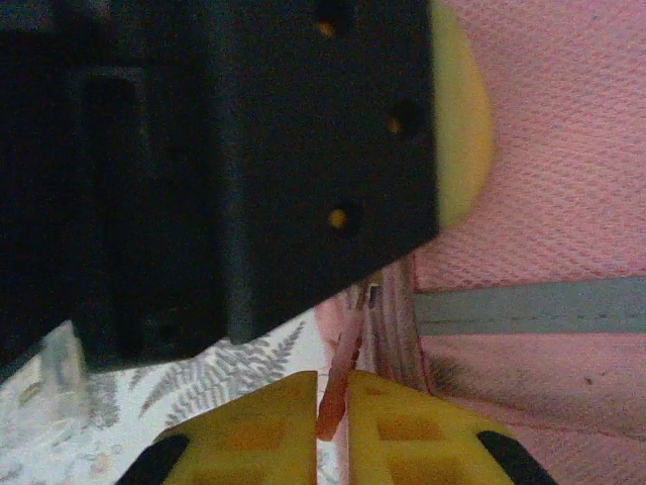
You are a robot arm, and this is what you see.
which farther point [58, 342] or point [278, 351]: point [58, 342]
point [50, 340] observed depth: 25.0 centimetres
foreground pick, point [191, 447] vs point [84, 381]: point [191, 447]
